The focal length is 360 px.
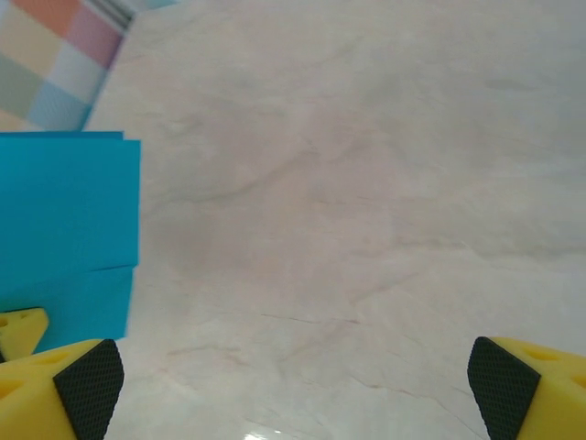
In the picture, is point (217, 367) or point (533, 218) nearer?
point (533, 218)

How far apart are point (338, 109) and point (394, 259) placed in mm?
181

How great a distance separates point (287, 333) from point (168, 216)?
0.798 ft

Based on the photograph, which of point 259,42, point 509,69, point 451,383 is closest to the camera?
point 451,383

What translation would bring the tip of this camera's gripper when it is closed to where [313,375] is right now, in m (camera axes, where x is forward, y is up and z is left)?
(0.231, -0.104, -0.021)

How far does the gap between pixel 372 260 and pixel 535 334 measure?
0.13 metres

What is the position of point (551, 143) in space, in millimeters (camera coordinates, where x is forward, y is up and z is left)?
(282, 62, -209)

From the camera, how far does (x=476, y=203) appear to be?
29.8 cm

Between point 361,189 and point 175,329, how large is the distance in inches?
10.57

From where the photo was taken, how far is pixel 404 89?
364mm

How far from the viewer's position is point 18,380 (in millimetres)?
70

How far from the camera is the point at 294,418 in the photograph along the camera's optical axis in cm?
32.1

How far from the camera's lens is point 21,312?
236mm

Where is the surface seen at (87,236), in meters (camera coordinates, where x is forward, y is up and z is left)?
(0.251, -0.011, 0.141)

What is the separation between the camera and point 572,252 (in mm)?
256

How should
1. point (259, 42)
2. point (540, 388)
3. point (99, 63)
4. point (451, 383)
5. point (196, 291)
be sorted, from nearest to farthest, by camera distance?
point (540, 388)
point (451, 383)
point (196, 291)
point (259, 42)
point (99, 63)

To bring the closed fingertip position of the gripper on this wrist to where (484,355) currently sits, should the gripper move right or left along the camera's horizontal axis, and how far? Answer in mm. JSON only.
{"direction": "right", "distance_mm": 46}

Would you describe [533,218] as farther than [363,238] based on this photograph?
No

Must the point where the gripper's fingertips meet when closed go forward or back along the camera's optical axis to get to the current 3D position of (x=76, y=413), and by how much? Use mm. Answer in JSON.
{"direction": "back", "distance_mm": 17}

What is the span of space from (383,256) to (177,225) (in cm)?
27.8

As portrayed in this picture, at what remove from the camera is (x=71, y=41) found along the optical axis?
703 mm

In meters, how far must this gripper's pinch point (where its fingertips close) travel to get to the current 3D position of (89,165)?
0.21

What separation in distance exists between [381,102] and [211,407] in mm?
360

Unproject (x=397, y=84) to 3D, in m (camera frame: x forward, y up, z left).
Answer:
(0.369, 0.141, -0.113)

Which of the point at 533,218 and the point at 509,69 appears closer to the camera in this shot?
the point at 533,218

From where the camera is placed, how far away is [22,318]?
23.3cm

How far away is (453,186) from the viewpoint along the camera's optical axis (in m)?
0.31
